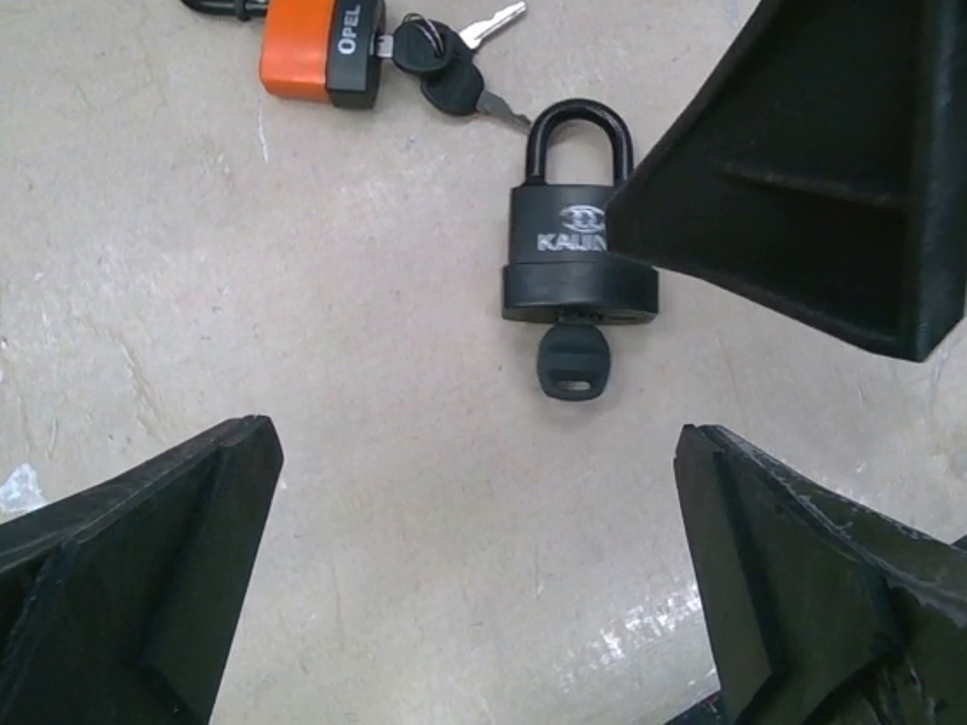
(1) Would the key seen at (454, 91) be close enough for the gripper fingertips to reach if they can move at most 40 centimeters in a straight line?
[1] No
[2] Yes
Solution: 2
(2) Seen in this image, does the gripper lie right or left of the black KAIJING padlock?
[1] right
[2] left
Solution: 2
